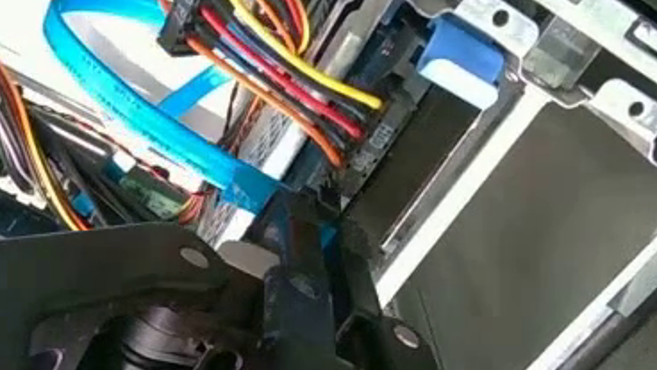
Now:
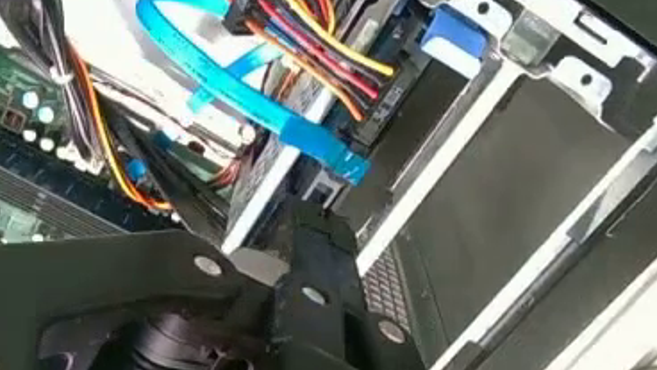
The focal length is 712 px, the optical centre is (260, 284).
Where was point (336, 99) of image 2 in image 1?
[307, 138]
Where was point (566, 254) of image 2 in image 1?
[608, 329]
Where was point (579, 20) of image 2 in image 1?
[632, 33]
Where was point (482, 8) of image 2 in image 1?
[500, 17]
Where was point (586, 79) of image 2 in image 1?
[636, 108]
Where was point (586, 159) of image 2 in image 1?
[623, 197]
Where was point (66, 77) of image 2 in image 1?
out of view
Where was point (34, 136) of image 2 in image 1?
out of view
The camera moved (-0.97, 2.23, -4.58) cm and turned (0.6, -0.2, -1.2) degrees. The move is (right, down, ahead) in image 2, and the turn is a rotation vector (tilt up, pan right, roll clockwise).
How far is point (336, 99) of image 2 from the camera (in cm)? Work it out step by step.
In image 1: (307, 138)
Lens distortion: small
Without the rotation = (307, 138) rotated by (-0.6, 0.2, 1.2) degrees = (312, 147)
Disparity in y = 147 − 99 = 48 px
Pixels from centre = 147 − 284 = -137 px
Depth = (focal length × move down − pixels from centre × move ahead) ÷ disparity = (712 × 2.23 − (-137) × (-4.58)) ÷ 48 = (1587.76 − 627.46) ÷ 48 = 960.3 ÷ 48 = 20.0 cm
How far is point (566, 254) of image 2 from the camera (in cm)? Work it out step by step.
In image 1: (608, 329)
Lens distortion: small
Without the rotation = (608, 329) rotated by (-0.6, 0.2, 1.2) degrees = (610, 344)
Disparity in y = 344 − 254 = 90 px
Pixels from centre = 344 − 284 = 60 px
Depth = (focal length × move down − pixels from centre × move ahead) ÷ disparity = (712 × 2.23 − 60 × (-4.58)) ÷ 90 = (1587.76 − (-274.8)) ÷ 90 = 1862.56 ÷ 90 = 20.7 cm
